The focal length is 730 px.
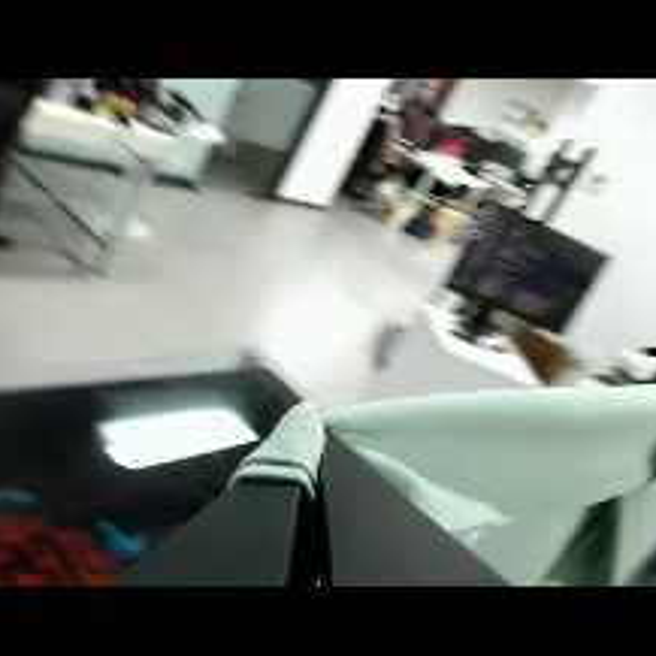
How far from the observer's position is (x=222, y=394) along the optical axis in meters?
1.365

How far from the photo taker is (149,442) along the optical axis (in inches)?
44.59

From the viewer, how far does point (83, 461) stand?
102.7cm

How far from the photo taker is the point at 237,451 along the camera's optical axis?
121.4 cm

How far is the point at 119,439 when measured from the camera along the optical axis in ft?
3.638

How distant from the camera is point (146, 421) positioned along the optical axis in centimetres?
118.2

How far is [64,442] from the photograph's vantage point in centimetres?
104.4

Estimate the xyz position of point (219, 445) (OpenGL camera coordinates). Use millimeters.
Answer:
(-182, -198, -1209)

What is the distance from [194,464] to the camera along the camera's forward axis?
1.135 m

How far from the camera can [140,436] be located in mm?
1137
